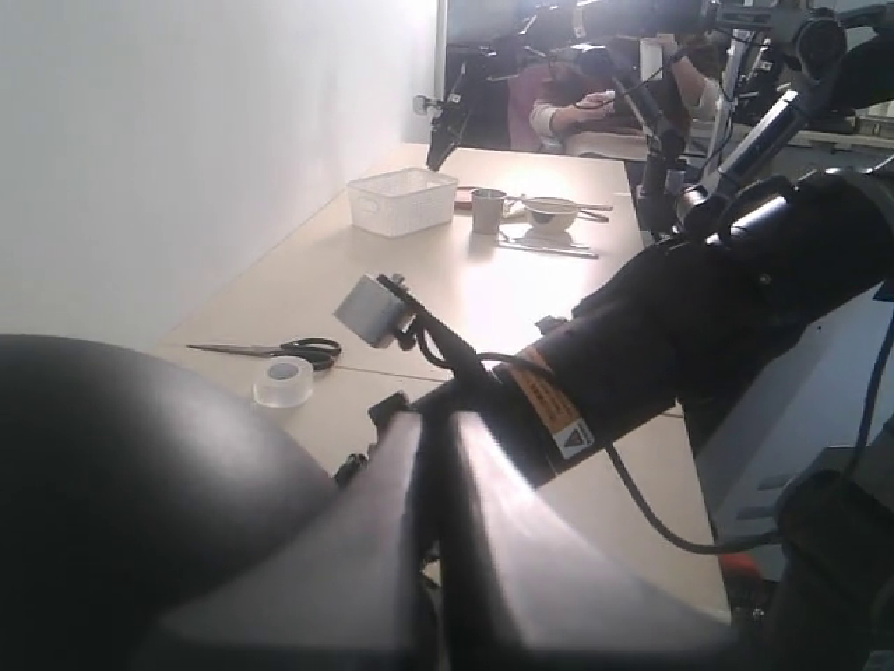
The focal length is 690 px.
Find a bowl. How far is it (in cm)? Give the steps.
Location: (551, 215)
Endpoints: (527, 215), (577, 215)
Apparent size = 577 - 527 = 50 px
True size ~ 9.4 cm
Depth = focal length * true size / apparent size = 690 * 9.4 / 50 = 129.7 cm
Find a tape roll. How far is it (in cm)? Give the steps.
Location: (284, 383)
Endpoints: (256, 380), (312, 385)
Apparent size = sqrt((312 - 256)**2 + (385 - 380)**2) = 56 px
True size ~ 6.1 cm
Depth = focal length * true size / apparent size = 690 * 6.1 / 56 = 75.2 cm
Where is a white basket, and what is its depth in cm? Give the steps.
Location: (398, 203)
Endpoints: (352, 214), (455, 190)
Apparent size = sqrt((455 - 352)**2 + (214 - 190)**2) = 106 px
True size ~ 20.3 cm
Depth = focal length * true size / apparent size = 690 * 20.3 / 106 = 132.1 cm
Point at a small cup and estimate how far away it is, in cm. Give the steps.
Location: (489, 201)
Endpoints: (488, 189), (488, 234)
Apparent size = 234 - 189 = 45 px
True size ~ 8.4 cm
Depth = focal length * true size / apparent size = 690 * 8.4 / 45 = 128.8 cm
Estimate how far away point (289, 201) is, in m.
1.207
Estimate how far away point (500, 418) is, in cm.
34.3
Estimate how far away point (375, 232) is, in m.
1.275
